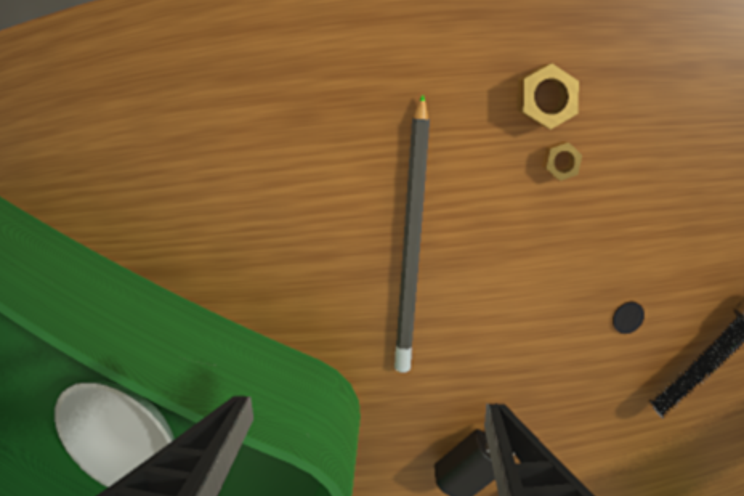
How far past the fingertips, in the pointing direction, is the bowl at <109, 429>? 0.133 metres
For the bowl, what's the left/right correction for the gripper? 0.177 metres to the left
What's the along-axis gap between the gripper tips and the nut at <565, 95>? 0.133 metres
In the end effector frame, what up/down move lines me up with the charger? 0.116 metres down
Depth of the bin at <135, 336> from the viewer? 0.211 metres
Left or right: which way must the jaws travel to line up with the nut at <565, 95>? Right
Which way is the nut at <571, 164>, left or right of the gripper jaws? Right
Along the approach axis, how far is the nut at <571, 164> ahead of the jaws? 0.138 metres
